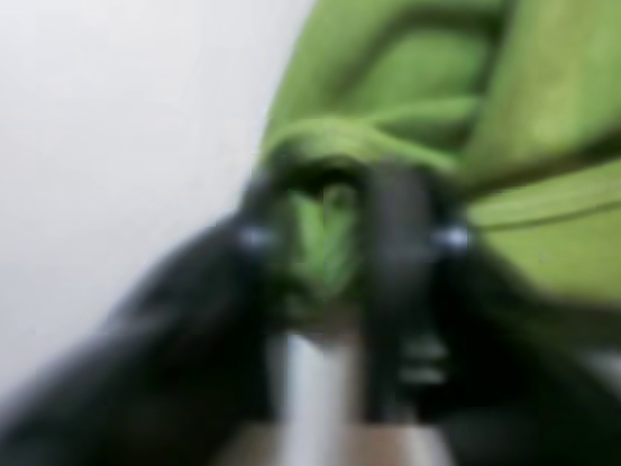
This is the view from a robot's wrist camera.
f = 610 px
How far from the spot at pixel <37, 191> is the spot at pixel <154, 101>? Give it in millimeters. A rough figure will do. 27 mm
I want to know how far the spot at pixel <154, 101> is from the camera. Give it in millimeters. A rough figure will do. 118 mm
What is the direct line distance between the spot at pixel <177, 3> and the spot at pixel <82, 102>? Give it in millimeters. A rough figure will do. 27 mm
